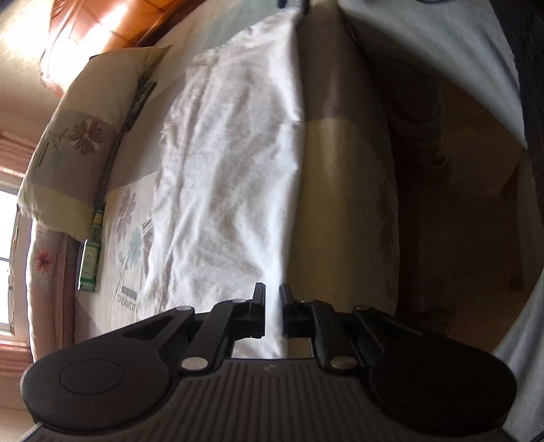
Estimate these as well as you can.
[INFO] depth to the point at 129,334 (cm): 7.2
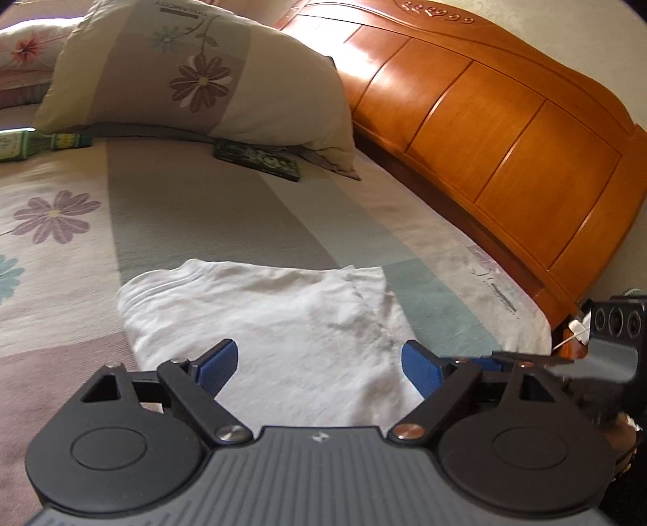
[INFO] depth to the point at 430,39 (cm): 75.3
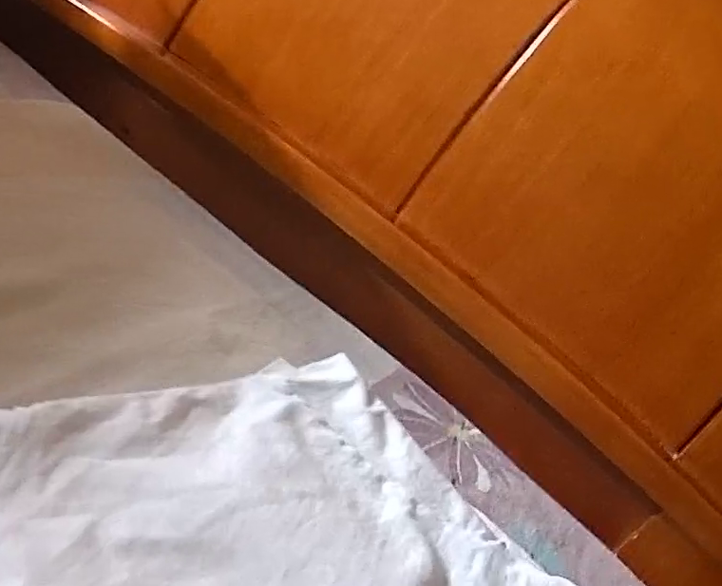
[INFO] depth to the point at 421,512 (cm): 31.1
